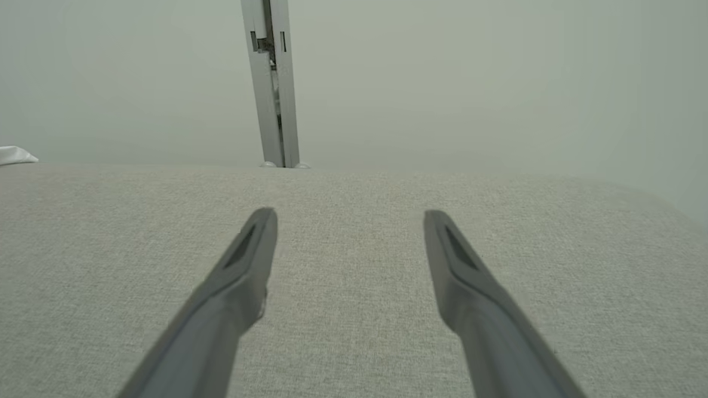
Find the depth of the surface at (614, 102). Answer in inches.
Somewhere near 27.3 inches.
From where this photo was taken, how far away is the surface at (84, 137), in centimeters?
Approximately 77.9 centimeters.
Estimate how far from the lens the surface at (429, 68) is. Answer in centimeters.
Close to 68.0 centimeters.
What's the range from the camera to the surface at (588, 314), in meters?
0.264 meters or so.
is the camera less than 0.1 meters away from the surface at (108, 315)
no
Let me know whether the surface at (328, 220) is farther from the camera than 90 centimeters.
no
